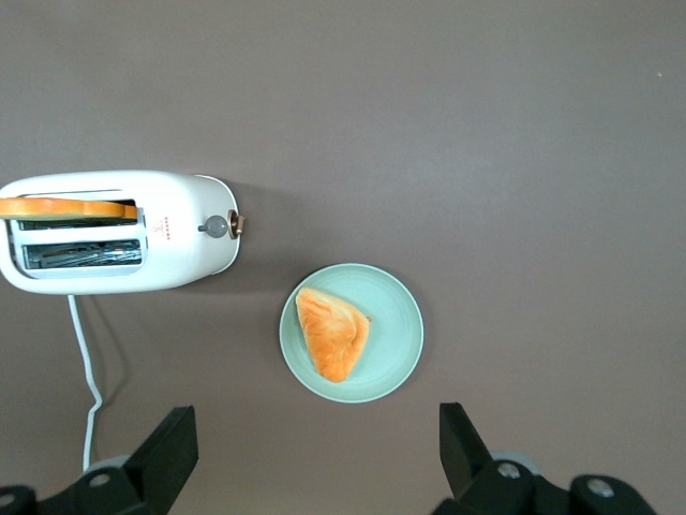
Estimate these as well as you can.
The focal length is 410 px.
Query: left or right to line up w/ the toaster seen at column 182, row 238?
Result: Left.
Query: What depth does the camera see the toaster at (metres)?
Result: 0.422 metres.
Query: How far above or below the gripper's pointing line does the toaster sit in the in-hand camera (metres)?
Result: Up: 0.039 metres.
